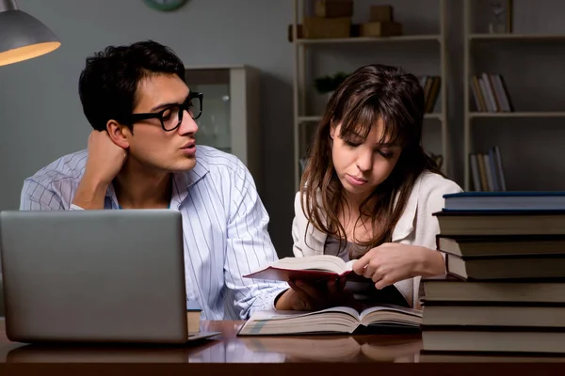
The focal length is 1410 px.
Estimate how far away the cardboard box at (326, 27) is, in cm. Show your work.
Opposite edges: (302, 27), (350, 27)
True size ≈ 25.3 cm
Size in pixels = 350 - 302 = 48 px
Distance = focal length * true size / size in pixels = 1410 * 25.3 / 48 = 743.2 cm
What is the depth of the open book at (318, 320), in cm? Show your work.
Opposite edges: (244, 323), (421, 318)
True size ≈ 33.7 cm
Size in pixels = sqrt((421 - 244)^2 + (323 - 318)^2) = 177 px
Distance = focal length * true size / size in pixels = 1410 * 33.7 / 177 = 268.5 cm
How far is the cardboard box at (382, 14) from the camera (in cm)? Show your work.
Opposite edges: (369, 12), (393, 12)
True size ≈ 12.5 cm
Size in pixels = 393 - 369 = 24 px
Distance = focal length * true size / size in pixels = 1410 * 12.5 / 24 = 734.4 cm
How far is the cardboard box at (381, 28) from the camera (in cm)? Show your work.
Opposite edges: (360, 29), (402, 29)
True size ≈ 21.9 cm
Size in pixels = 402 - 360 = 42 px
Distance = focal length * true size / size in pixels = 1410 * 21.9 / 42 = 735.2 cm
